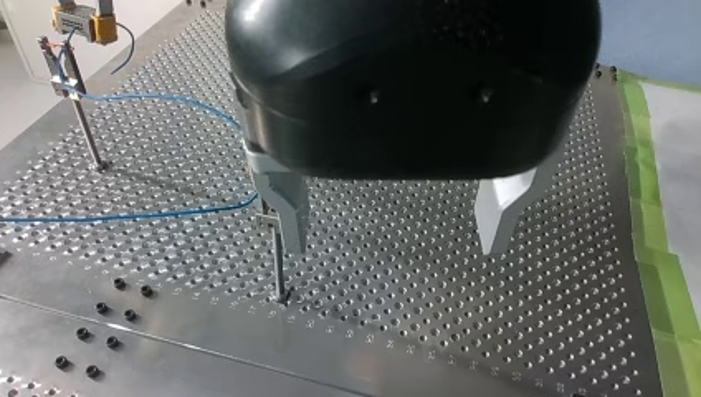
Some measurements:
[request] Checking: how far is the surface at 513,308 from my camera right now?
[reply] 52 cm
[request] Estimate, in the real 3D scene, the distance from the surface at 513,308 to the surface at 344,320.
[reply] 18 cm
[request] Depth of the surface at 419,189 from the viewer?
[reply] 65 cm
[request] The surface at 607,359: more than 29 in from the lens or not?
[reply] No
